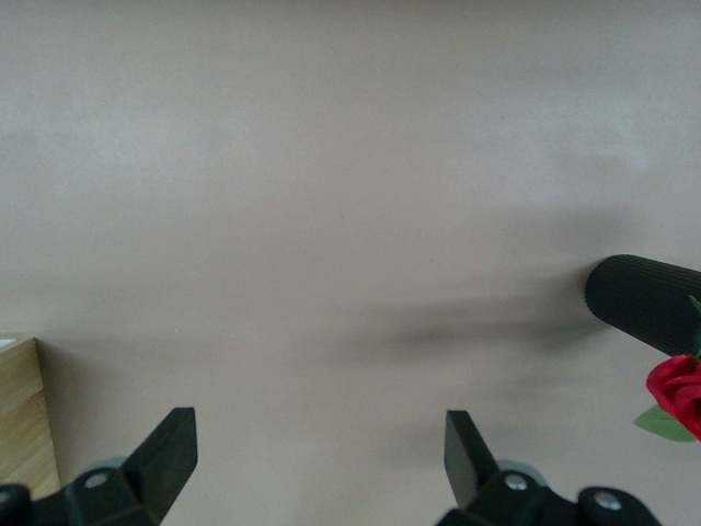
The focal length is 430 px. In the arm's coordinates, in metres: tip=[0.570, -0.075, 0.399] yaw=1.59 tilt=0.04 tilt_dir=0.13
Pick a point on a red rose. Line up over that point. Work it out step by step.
Red rose: pixel (677, 389)
Where the gripper would land: (340, 264)
Error right in the image ≈ 0.213 m
Error up in the image ≈ -0.035 m
Image right, in the arm's axes = (cos(yaw), sin(yaw)) = (cos(1.59), sin(1.59)) = (-0.019, 1.000)
Image up, in the arm's axes = (-sin(yaw), cos(yaw)) = (-1.000, -0.019)
Move = error right × image right + error up × image up = 0.213 × (-0.019, 1.000) + (-0.035) × (-1.000, -0.019) = (0.031, 0.214) m
Target = tip + move = (0.570, -0.075) + (0.031, 0.214) = (0.601, 0.139) m
Length of the move = √(0.031² + 0.214²) = 0.216 m
Lined up to begin with (within 0.02 m)? 0.216 ≥ 0.02, so no
